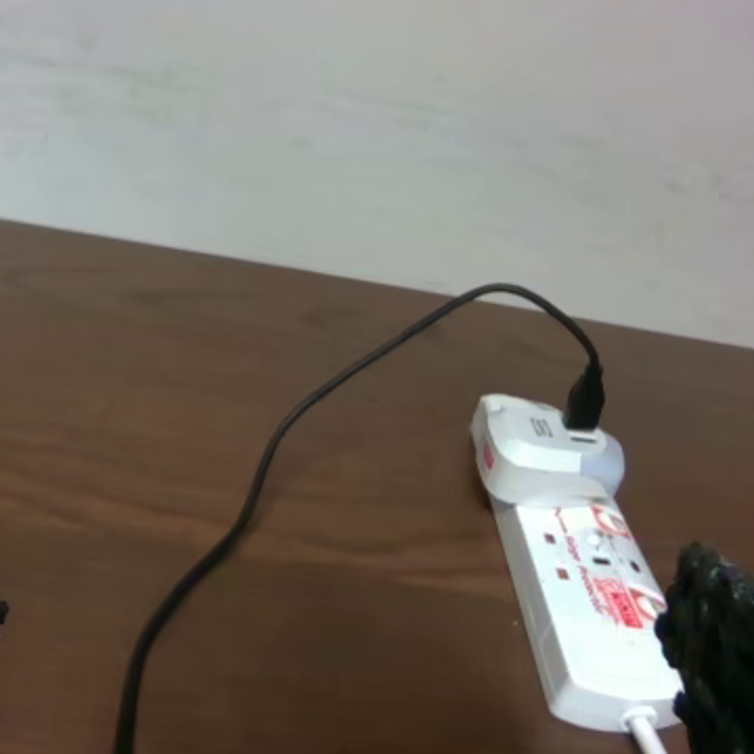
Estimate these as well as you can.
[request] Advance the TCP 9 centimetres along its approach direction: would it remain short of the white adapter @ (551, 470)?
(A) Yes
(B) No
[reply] (A)
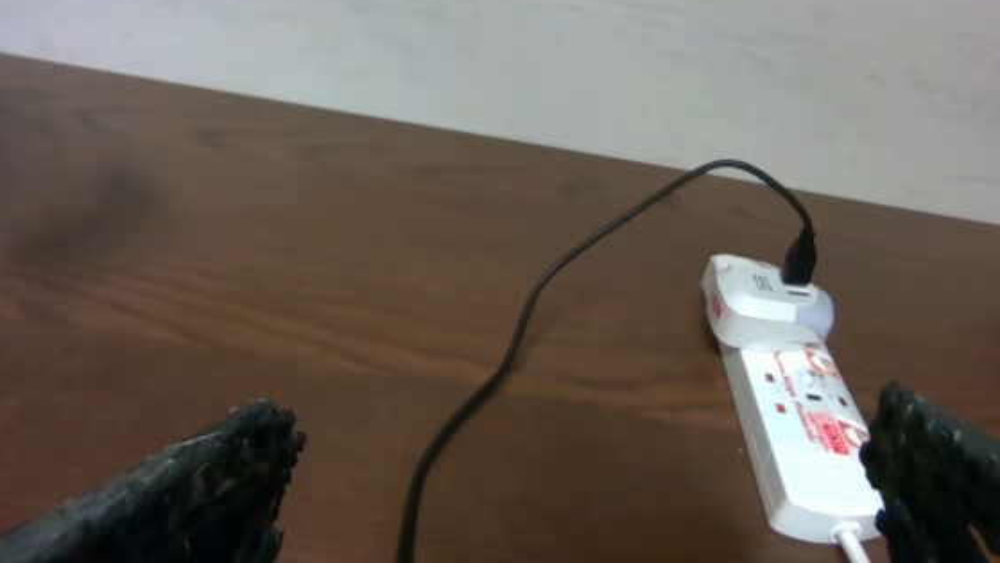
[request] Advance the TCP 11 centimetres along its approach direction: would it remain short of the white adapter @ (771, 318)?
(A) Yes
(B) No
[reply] (A)
